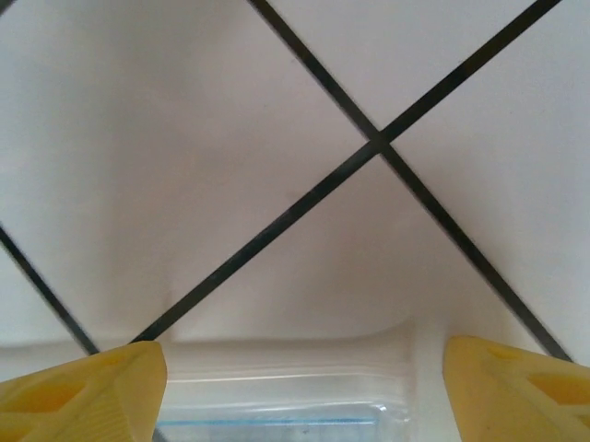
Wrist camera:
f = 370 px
Query: Depth estimate for pixel [399, 379], please.
[1] 2.0 cm
[2] 4.4 cm
[3] 9.7 cm
Result: [3] 9.7 cm
Query: Pixel [182, 100] is how far from the camera?
[1] 5.8 cm
[2] 10.0 cm
Result: [2] 10.0 cm
Query: How far is pixel [119, 122] to pixel [182, 100]? Use centimeters.
Result: 1.9 cm.
Query: I want to know how far pixel [40, 168] is from the camera.
[1] 4.9 cm
[2] 10.5 cm
Result: [2] 10.5 cm
Query: Measure the straight-line distance from pixel [399, 379] to pixel [143, 121].
[1] 21.1 cm
[2] 10.0 cm
[3] 4.7 cm
[4] 2.2 cm
Result: [2] 10.0 cm
Query: Let me check the distance from pixel [412, 359] to pixel [40, 168].
[1] 5.6 cm
[2] 11.8 cm
[3] 17.1 cm
[4] 8.1 cm
Result: [2] 11.8 cm
Query: Checking: how far is pixel [143, 121] from my camera right now?
[1] 5.5 cm
[2] 18.5 cm
[3] 10.1 cm
[4] 34.0 cm
Result: [3] 10.1 cm
Query: If I'm looking through this camera, how far away is pixel [412, 359]?
[1] 14.5 cm
[2] 9.6 cm
Result: [2] 9.6 cm
